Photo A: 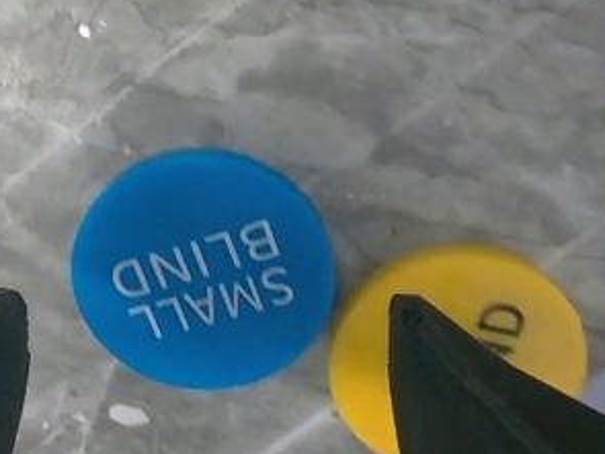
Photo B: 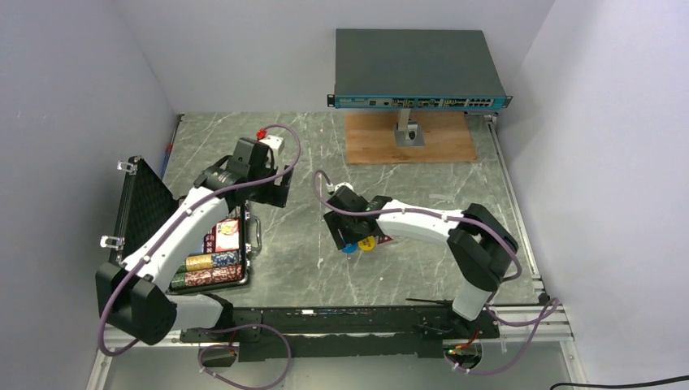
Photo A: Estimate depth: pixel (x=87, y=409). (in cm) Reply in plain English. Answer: I'd estimate 18.8 centimetres.
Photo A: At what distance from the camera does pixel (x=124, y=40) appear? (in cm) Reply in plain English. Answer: Its depth is about 15.4 centimetres.
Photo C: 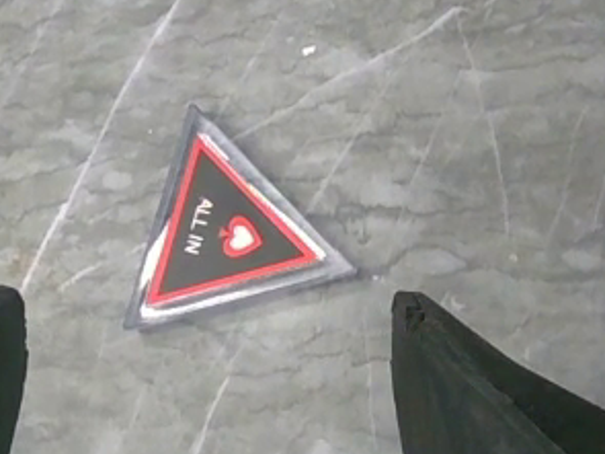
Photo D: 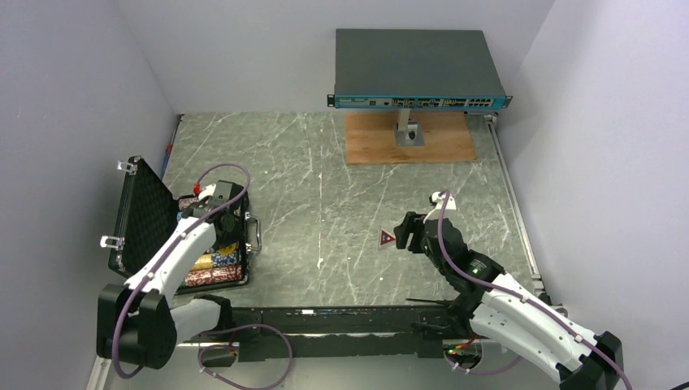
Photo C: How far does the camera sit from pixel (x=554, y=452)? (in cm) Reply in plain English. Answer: Estimated at 8.2 centimetres.
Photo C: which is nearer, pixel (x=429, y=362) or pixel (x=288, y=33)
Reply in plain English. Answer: It looks like pixel (x=429, y=362) is nearer.
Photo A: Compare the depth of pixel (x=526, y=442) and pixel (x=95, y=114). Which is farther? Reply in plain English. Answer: Probably pixel (x=95, y=114).
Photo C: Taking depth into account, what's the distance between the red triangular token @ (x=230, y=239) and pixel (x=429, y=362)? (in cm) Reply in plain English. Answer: Approximately 15.6 centimetres.
